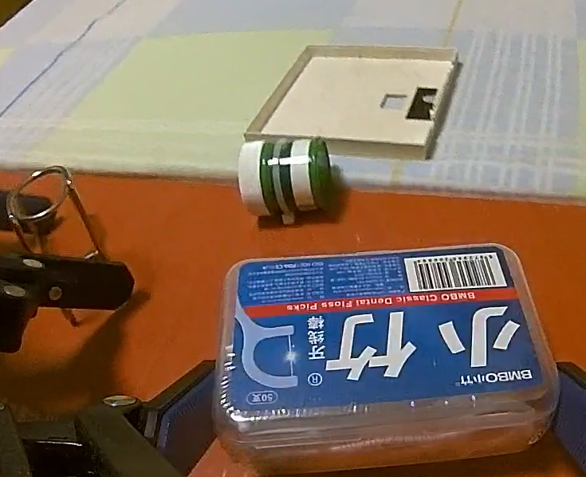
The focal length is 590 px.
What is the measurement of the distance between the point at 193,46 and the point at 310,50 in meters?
0.092

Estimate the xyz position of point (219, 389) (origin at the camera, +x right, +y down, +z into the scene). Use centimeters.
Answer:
(-1.6, 3.2, 12.5)

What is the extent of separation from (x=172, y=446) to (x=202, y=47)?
1.028 ft

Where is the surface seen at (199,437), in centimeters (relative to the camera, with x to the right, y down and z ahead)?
(-2.0, 4.1, 12.0)

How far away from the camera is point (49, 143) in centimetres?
33.5

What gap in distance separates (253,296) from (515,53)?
23.1cm

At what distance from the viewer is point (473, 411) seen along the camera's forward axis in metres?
0.116

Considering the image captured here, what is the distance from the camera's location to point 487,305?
0.131m

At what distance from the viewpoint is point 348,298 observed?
0.137 meters

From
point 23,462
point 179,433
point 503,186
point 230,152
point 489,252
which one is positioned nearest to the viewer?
point 23,462

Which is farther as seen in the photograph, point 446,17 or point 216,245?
point 446,17

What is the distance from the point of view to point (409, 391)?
0.390 ft

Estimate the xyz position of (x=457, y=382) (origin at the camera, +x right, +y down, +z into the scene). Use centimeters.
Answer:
(3.4, 3.0, 11.9)

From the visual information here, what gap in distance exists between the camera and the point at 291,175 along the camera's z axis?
0.761ft

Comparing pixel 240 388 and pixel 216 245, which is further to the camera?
pixel 216 245

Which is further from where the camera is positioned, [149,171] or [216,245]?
[149,171]

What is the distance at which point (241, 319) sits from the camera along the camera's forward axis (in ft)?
0.447

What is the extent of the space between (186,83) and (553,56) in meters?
0.209

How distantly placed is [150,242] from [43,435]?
171 mm

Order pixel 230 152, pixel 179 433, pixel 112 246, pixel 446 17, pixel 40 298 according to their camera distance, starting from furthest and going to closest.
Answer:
pixel 446 17
pixel 230 152
pixel 112 246
pixel 40 298
pixel 179 433

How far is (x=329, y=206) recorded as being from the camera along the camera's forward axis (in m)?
0.246

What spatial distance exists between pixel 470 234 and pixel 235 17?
0.254 meters

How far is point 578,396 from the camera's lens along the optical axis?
10.9cm
